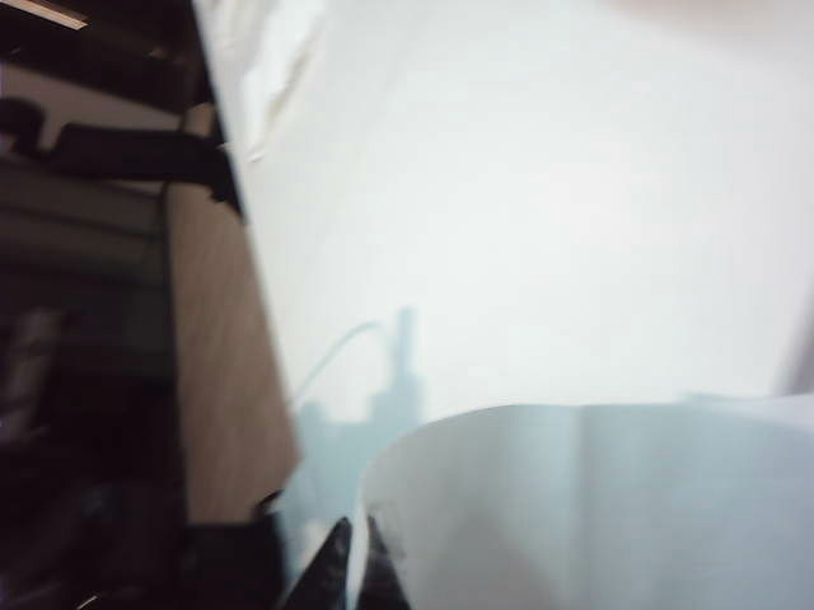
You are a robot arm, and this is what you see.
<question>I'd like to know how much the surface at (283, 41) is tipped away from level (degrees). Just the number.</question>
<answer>2</answer>
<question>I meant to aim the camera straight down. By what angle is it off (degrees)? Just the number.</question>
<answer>58</answer>
